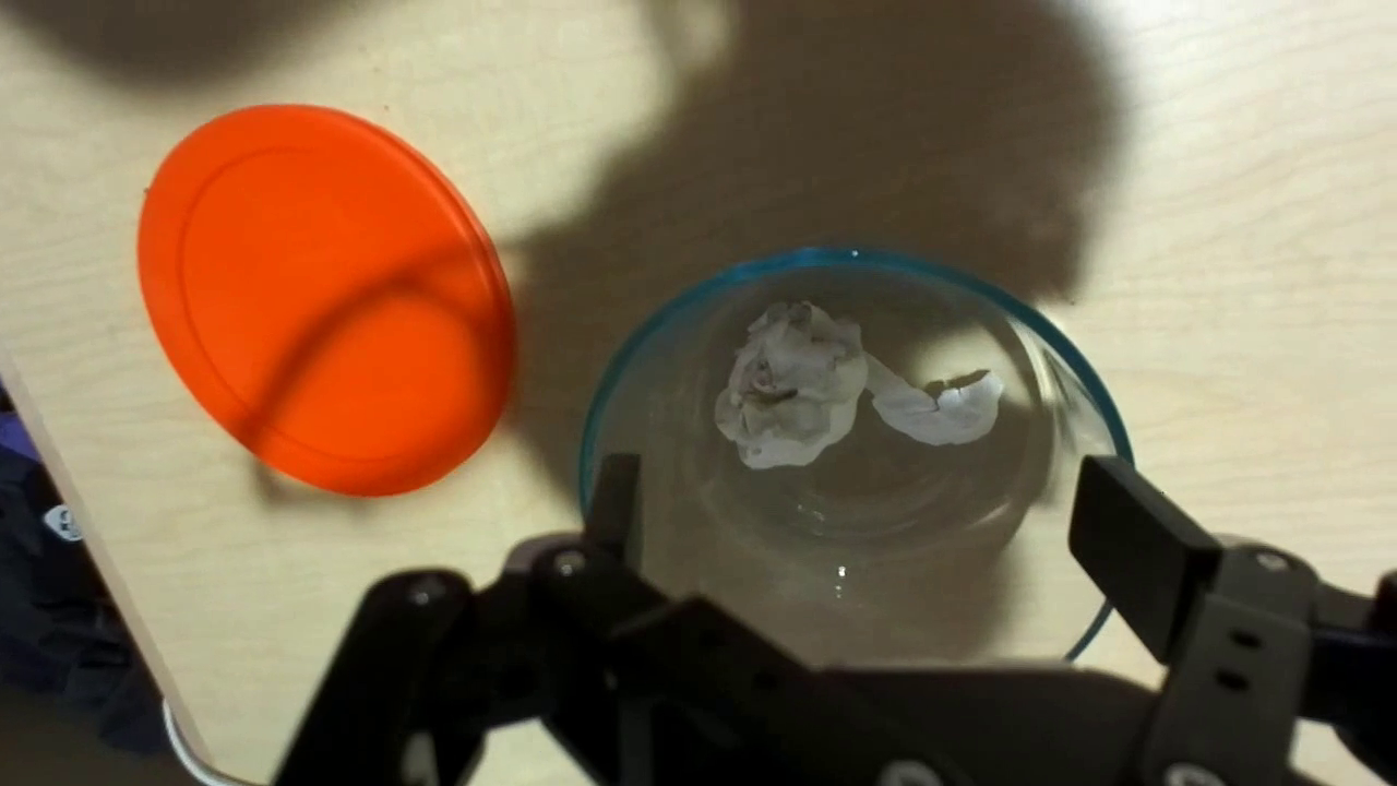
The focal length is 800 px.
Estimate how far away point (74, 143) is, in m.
0.312
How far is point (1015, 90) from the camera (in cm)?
23.6
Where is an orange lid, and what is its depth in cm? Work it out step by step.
Pixel: (327, 290)
Edges: (202, 126), (452, 467)
Apparent span = sqrt((452 - 202)^2 + (467 - 126)^2) = 423 px
Physical span: about 15.3 cm
Depth = focal length * physical span / apparent span = 800 * 15.3 / 423 = 28.9 cm
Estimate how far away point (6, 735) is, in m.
0.806
